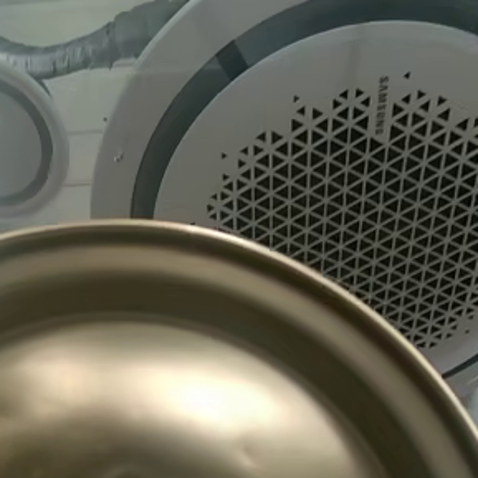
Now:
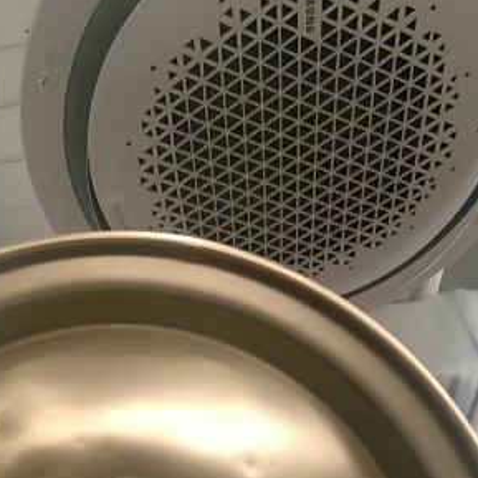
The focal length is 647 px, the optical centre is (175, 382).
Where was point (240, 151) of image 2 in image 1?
[300, 241]
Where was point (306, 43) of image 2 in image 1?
[375, 145]
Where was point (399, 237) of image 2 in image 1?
[454, 340]
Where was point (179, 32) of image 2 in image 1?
[252, 124]
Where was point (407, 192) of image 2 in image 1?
[465, 296]
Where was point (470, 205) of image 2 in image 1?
out of view
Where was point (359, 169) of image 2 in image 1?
[418, 269]
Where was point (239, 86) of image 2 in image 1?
[305, 179]
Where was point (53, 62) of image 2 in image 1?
[129, 143]
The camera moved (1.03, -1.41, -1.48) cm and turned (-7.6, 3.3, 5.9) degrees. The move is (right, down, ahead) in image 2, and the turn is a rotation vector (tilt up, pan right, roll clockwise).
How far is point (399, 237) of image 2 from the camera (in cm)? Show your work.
Same point in image 1: (454, 340)
Lens distortion: small
With the camera's turn undone = (454, 340) rotated by (7.6, -3.3, -5.9) degrees = (406, 228)
Parallax in y = 228 − 237 = -9 px, too small to triangulate
Depth by eye ≈ 132.6 cm
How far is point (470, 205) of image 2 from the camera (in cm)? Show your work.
Same point in image 1: out of view, so can't triangulate
Depth by eye ≈ 130.8 cm
